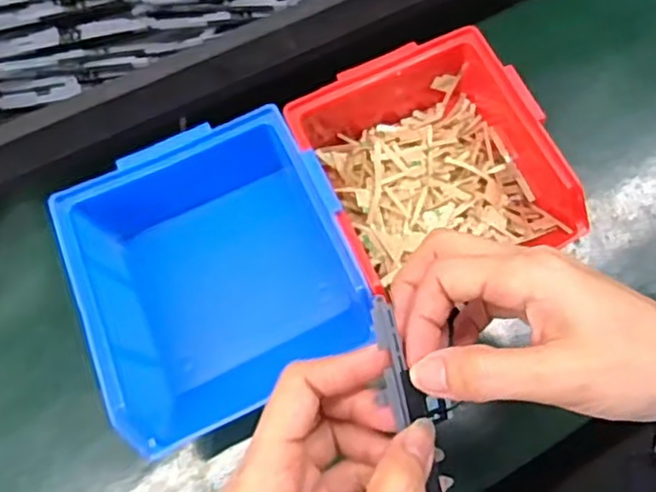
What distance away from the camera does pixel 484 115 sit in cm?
38.6

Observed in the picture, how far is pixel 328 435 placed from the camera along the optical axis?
28.1 centimetres

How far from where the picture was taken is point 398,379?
0.261 metres

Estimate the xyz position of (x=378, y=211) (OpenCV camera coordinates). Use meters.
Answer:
(0.029, -0.019, 0.356)

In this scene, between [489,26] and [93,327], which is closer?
[93,327]

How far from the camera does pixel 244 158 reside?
0.413m

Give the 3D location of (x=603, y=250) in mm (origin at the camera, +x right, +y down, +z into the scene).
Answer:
(166, 3, 369)

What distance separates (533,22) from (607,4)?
62 millimetres

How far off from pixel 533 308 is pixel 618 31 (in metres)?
0.276

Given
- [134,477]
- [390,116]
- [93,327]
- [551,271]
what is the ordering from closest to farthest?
[551,271] → [93,327] → [134,477] → [390,116]

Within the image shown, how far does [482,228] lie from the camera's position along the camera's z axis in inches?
13.62

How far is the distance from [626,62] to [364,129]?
0.621 ft

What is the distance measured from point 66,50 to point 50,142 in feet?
0.198

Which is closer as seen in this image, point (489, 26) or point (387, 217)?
point (387, 217)

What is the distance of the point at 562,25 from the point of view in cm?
41.5

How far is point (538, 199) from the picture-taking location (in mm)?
368

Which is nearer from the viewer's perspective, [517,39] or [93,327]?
[93,327]

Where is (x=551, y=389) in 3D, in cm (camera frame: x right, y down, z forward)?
(8.1, 5.1, 22.9)

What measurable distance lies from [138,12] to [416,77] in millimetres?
168

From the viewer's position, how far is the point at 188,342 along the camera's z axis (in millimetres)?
381

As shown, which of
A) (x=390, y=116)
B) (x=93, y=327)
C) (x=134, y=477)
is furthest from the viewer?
(x=390, y=116)

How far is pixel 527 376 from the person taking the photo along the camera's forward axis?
9.11 inches

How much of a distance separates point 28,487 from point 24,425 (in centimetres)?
3.1
